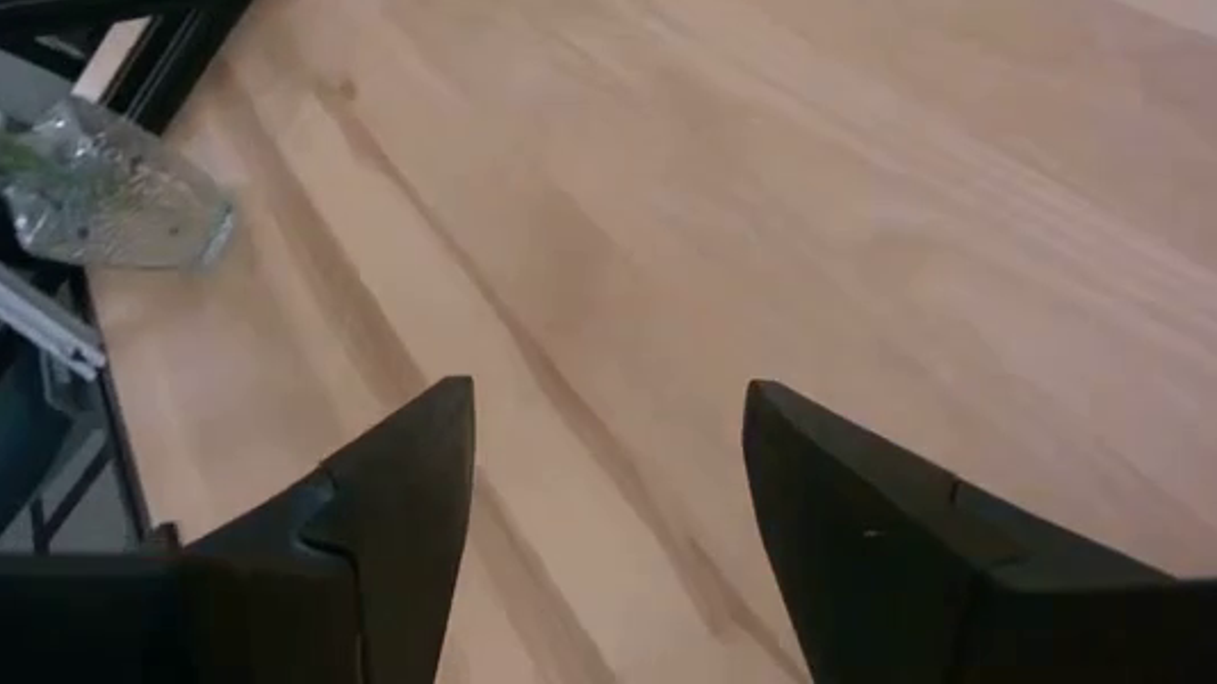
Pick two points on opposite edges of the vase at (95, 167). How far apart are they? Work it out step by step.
True size: about 8.0 cm
Edges: (51, 258), (121, 117)
Apparent size = sqrt((121 - 51)^2 + (258 - 117)^2) = 157 px
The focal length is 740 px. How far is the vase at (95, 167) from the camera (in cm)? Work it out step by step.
Depth = focal length * true size / apparent size = 740 * 8.0 / 157 = 37.7 cm
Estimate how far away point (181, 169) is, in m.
0.401
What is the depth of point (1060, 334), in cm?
18.4
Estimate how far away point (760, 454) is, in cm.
9.9
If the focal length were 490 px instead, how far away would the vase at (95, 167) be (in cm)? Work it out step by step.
Depth = focal length * true size / apparent size = 490 * 8.0 / 157 = 25.0 cm
